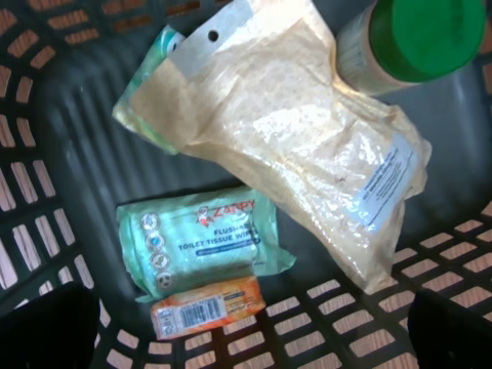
Q1. Which should be considered farther from the gripper's fingertips, the basket at (34, 163) or the small orange packet?
A1. the basket

Q2. Taking the basket at (34, 163) as reference, does the green wipes pack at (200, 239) lie to the right or left of it in the picture?
A2. right

Q3. Judging by the image, which way, down or up, should the green wipes pack go to reach the basket at (34, 163)?
A3. up

